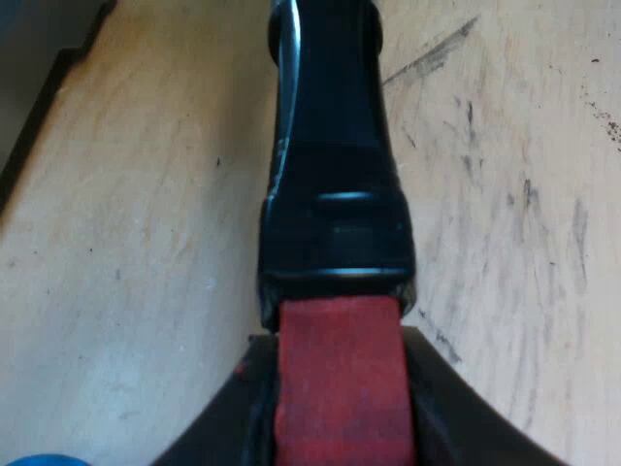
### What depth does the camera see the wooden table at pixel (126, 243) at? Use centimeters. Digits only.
23.2

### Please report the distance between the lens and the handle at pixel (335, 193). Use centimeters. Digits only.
10.4

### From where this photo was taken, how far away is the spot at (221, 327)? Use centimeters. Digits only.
22.1

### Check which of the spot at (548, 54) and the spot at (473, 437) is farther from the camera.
spot at (548, 54)

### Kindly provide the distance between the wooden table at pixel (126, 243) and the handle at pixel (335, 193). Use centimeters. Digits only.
15.0

